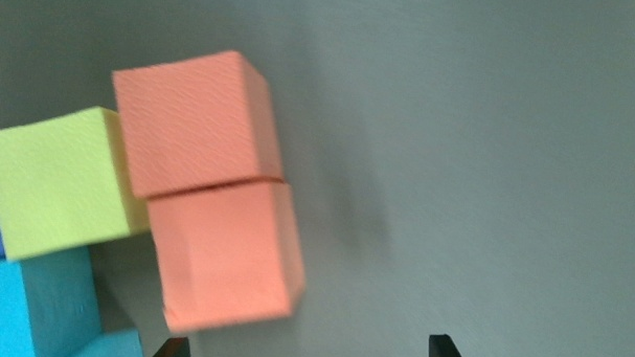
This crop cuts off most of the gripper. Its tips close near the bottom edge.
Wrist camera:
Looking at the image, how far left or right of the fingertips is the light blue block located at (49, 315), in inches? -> left 5.3 in
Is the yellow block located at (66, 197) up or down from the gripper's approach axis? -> up
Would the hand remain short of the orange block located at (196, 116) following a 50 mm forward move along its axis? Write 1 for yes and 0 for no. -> 0
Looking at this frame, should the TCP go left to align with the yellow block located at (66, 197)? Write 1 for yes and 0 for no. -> 1
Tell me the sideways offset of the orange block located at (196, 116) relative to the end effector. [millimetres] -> left 52 mm
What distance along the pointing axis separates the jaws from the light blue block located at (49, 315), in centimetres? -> 4.2 cm
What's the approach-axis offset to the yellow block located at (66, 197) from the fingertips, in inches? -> 1.1 in
